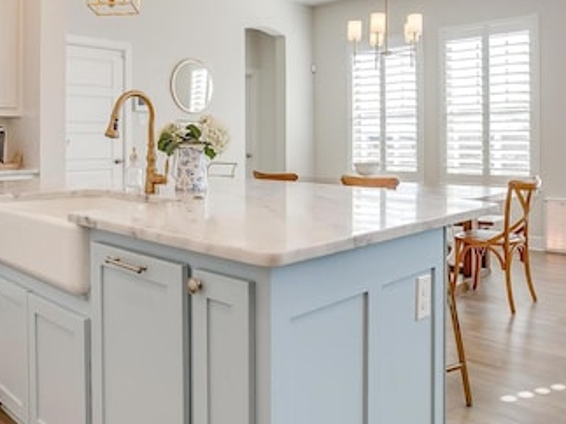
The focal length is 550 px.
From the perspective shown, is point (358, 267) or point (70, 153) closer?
point (358, 267)

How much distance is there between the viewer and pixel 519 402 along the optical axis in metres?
2.67

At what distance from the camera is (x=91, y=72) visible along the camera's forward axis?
5.06m

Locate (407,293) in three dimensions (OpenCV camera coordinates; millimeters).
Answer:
(342, 222, 1632)

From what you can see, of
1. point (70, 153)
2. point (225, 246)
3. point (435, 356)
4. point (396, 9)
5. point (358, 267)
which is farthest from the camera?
point (396, 9)

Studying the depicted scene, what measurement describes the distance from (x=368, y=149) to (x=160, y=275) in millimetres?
6062

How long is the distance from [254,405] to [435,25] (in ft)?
20.1

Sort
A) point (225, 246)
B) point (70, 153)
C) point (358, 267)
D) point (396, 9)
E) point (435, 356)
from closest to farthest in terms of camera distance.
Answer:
1. point (225, 246)
2. point (358, 267)
3. point (435, 356)
4. point (70, 153)
5. point (396, 9)

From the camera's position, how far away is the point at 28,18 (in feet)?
13.7

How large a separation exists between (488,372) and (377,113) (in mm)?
4582

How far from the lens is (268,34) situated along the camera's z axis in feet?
23.8

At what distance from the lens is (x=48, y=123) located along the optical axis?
4.17 m

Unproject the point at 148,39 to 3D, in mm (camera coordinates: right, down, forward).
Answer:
(-1421, -1813, 5525)

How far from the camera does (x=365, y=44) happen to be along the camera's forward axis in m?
7.07

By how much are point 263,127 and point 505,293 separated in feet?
13.8

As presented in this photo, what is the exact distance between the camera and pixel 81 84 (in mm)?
4989

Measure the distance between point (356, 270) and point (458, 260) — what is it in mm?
2715

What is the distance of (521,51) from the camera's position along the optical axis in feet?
19.5

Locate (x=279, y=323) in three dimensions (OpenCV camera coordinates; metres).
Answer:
(-0.01, 0.23, 1.21)

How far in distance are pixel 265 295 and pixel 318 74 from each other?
22.2 ft

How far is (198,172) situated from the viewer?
2.22 m

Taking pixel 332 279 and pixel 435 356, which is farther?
pixel 435 356

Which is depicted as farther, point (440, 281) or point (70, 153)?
point (70, 153)
